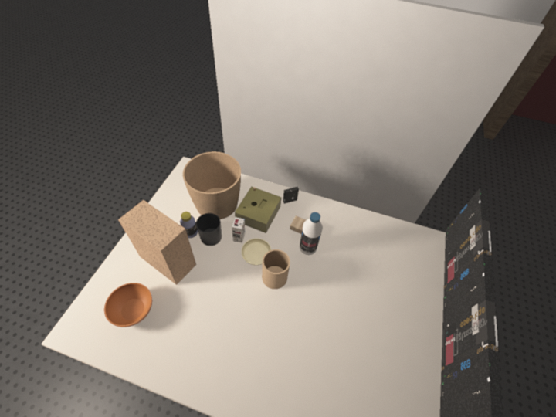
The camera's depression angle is 52°.
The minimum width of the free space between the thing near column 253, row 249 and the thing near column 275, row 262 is 13 mm.
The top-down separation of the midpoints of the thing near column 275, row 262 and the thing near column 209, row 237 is 249 mm.
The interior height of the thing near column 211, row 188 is 155 mm.
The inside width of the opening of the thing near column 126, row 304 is 115 mm.
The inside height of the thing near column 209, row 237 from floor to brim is 79 mm.
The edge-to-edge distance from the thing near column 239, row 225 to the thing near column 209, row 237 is 36 mm.
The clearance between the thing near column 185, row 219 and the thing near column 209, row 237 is 10 mm.
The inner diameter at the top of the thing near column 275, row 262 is 70 mm.
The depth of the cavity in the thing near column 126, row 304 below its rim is 42 mm.
